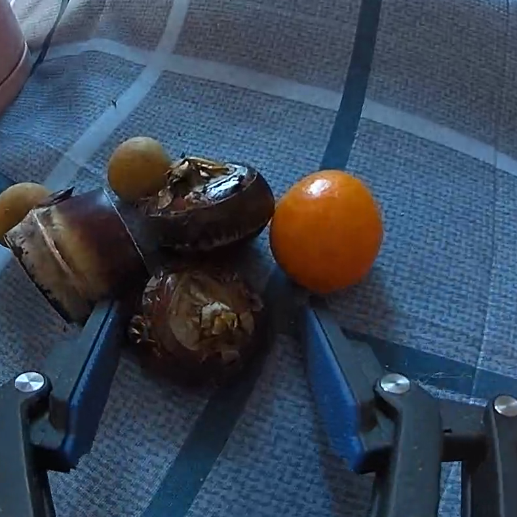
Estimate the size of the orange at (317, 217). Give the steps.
True span ≈ 3.6 cm
Endpoints: (296, 182), (357, 282)
Apparent span = sqrt((357 - 296)^2 + (282 - 182)^2) = 117 px
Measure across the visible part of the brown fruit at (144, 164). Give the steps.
True span ≈ 2.5 cm
Endpoints: (108, 180), (167, 155)
Apparent span = sqrt((167 - 108)^2 + (180 - 155)^2) = 64 px
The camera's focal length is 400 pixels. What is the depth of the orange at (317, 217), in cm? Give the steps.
Distance = focal length * true span / apparent span = 400 * 3.6 / 117 = 12.3 cm
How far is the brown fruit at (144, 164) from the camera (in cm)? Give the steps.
Distance = focal length * true span / apparent span = 400 * 2.5 / 64 = 15.6 cm
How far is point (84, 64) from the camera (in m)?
0.216
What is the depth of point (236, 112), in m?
0.186
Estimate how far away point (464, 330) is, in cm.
11.1
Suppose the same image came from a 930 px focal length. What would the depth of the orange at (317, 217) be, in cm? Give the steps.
Distance = focal length * true span / apparent span = 930 * 3.6 / 117 = 28.6 cm
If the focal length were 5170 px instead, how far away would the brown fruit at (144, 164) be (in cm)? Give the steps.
Distance = focal length * true span / apparent span = 5170 * 2.5 / 64 = 202.0 cm
